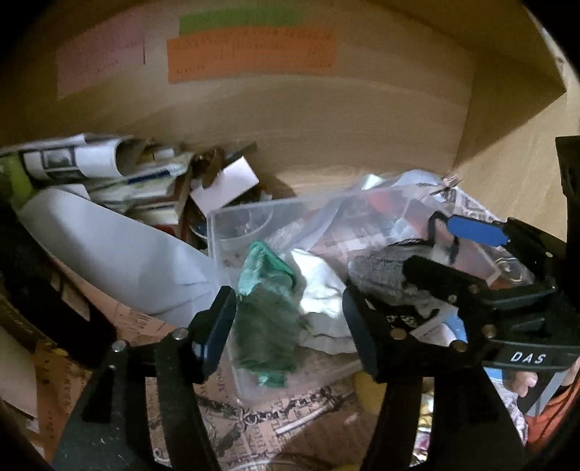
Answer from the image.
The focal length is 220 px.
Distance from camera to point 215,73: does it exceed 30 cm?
no
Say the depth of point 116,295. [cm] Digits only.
14.5
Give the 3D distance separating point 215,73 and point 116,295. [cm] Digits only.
25.7
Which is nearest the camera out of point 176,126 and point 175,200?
point 175,200
